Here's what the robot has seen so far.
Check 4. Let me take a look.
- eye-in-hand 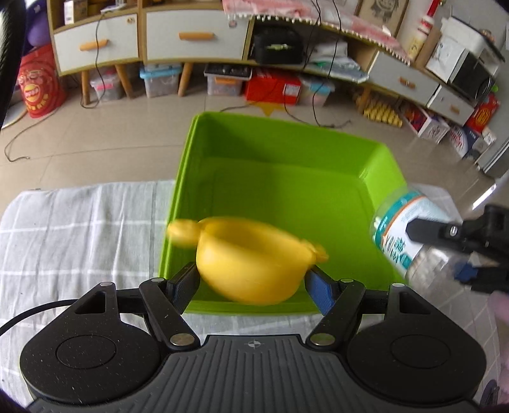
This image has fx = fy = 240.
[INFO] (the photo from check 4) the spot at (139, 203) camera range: 234 millimeters
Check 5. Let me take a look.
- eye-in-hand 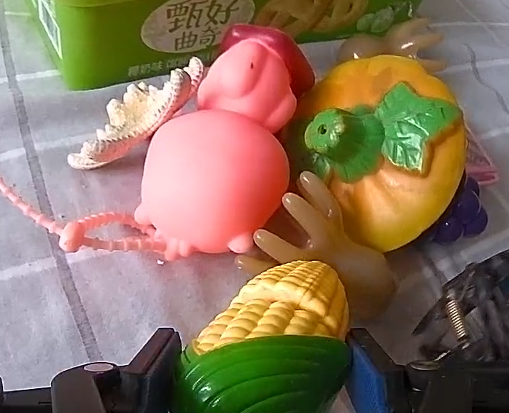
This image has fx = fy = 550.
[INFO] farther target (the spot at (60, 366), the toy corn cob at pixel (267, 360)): the spot at (60, 366)
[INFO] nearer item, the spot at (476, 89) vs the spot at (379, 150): the spot at (379, 150)
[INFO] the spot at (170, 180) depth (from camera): 181 millimeters
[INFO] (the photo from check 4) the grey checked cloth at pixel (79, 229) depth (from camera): 203 millimeters
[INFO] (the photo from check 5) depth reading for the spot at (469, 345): 151 millimeters
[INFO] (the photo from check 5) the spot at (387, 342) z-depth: 193 millimeters
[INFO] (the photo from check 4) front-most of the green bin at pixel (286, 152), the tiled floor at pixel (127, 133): the green bin
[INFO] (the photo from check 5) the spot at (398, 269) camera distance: 214 millimeters
